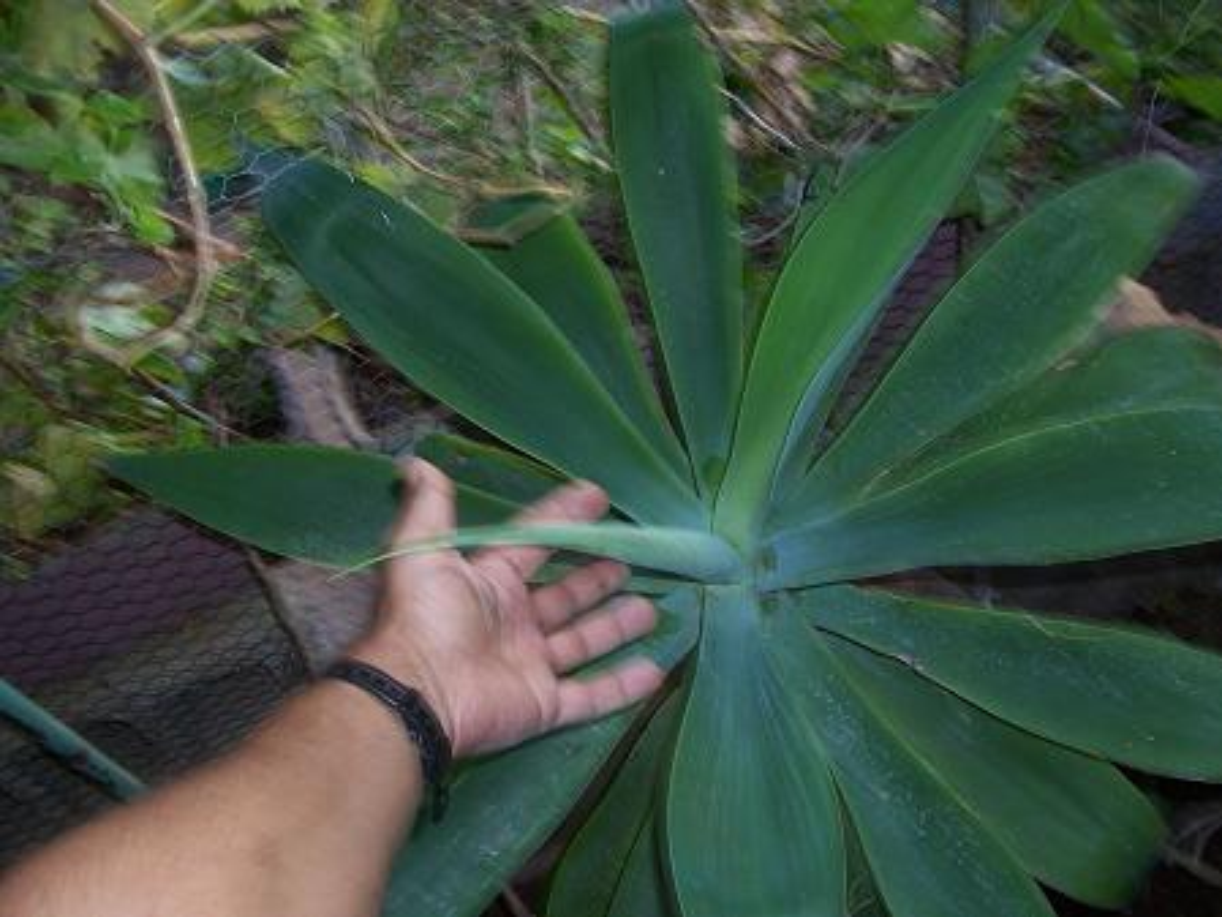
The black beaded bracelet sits eight hundred thirty-one millimetres from the camera.
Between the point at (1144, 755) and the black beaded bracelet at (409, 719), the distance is three hundred eleven millimetres.
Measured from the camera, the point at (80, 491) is one thousand sixteen millimetres away.
